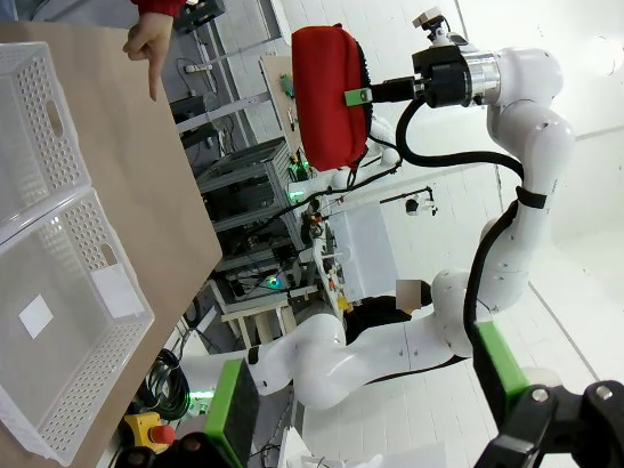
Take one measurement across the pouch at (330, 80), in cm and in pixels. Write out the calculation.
Real size: about 20.8 cm
Edges: (326, 25), (338, 169)
Size in the image = sqrt((338 - 326)^2 + (169 - 25)^2) = 144 px
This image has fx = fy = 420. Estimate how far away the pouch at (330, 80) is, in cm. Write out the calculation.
Depth = focal length * real size / size in the image = 420 * 20.8 / 144 = 60.7 cm
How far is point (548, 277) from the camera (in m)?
3.88
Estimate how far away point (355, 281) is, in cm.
349.5
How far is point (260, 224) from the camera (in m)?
2.79
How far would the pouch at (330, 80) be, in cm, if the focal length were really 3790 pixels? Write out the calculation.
Depth = focal length * real size / size in the image = 3790 * 20.8 / 144 = 547.4 cm
